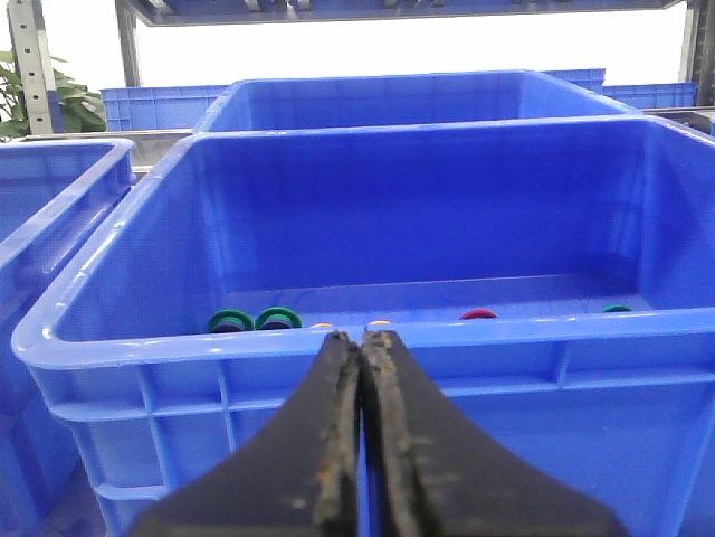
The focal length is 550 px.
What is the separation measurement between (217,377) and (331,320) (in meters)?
0.289

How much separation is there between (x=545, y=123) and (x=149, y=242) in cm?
34.7

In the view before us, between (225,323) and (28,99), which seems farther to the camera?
(28,99)

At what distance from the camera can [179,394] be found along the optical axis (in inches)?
8.39

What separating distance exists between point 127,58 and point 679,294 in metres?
2.083

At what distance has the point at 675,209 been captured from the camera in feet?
1.520

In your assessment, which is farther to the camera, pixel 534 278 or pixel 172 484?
pixel 534 278

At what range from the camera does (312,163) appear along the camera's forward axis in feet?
1.605

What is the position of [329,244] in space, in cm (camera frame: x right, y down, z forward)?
(-2.8, -0.1, 52.4)

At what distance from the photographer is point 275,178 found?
19.40 inches

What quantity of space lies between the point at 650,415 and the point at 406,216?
0.309m

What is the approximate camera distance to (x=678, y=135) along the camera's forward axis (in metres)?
0.455

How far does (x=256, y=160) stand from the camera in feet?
1.589

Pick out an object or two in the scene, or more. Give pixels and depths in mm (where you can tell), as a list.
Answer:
- red button (478,313)
- blue crate (302,349): 204 mm

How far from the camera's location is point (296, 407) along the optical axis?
8.1cm

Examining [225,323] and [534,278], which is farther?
[534,278]

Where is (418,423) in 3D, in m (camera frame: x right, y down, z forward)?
(0.008, 0.025, 0.076)

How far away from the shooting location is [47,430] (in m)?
0.312
